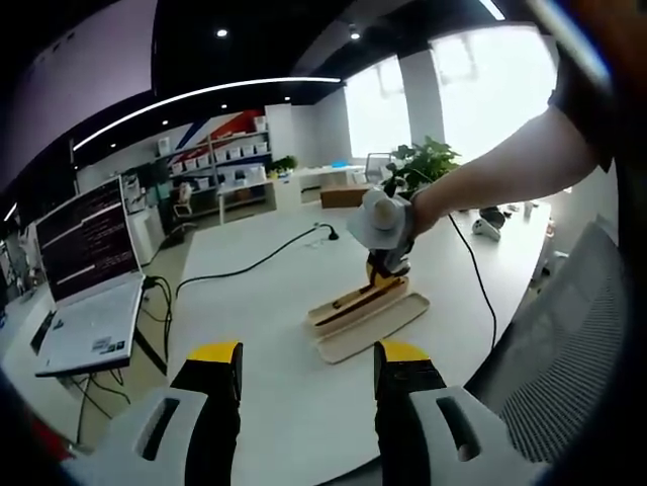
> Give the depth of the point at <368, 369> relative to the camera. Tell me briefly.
The camera sees the point at <368, 369> at a depth of 0.28m.
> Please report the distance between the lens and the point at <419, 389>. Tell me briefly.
The z-distance from the camera to the point at <419, 389> is 0.06m.
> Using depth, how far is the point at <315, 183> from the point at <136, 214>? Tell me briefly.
The point at <315, 183> and the point at <136, 214> are 4.01m apart.
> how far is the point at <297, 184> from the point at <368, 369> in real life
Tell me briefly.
The estimated distance from the point at <297, 184> to the point at <368, 369> is 3.07m.
